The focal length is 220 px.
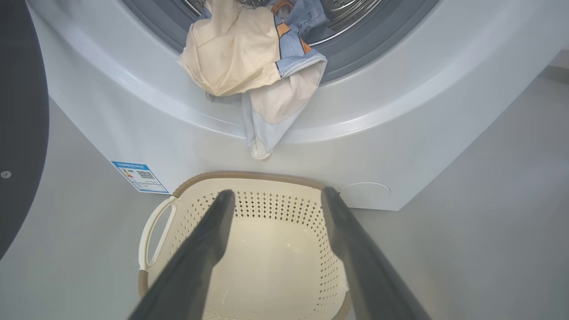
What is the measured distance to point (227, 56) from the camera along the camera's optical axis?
0.223m

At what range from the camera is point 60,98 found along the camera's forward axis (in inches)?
10.65

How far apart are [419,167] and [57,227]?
0.695m

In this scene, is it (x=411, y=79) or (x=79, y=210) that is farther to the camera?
(x=79, y=210)

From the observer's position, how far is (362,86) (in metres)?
0.251

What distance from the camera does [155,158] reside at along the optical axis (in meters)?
0.363

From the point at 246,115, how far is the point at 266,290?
0.302 meters

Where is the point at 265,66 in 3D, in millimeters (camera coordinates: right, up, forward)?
(-18, 92, 223)

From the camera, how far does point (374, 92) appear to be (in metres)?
0.254

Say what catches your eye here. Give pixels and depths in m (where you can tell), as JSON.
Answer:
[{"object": "door", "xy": [18, 110]}, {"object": "gasket", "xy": [391, 44], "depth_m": 0.210}]

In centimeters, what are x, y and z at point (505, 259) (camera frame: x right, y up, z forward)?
(45.2, -20.8, 42.6)

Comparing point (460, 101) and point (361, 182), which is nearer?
point (460, 101)

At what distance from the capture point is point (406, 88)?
24.5cm

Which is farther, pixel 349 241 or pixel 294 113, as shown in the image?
pixel 294 113

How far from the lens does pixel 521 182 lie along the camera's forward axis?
1.791 ft

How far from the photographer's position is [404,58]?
0.724ft

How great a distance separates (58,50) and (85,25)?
4.3 centimetres

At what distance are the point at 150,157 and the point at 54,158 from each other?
1.290 feet
